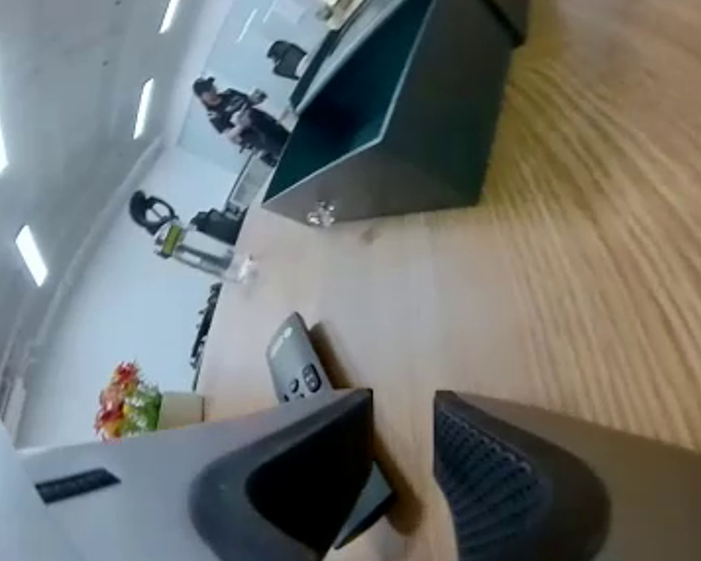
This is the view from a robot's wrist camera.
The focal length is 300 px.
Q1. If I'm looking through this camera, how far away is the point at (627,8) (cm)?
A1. 6.7 cm.

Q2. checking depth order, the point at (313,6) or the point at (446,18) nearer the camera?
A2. The point at (446,18).

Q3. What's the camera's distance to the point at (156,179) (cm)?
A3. 535.2 cm.

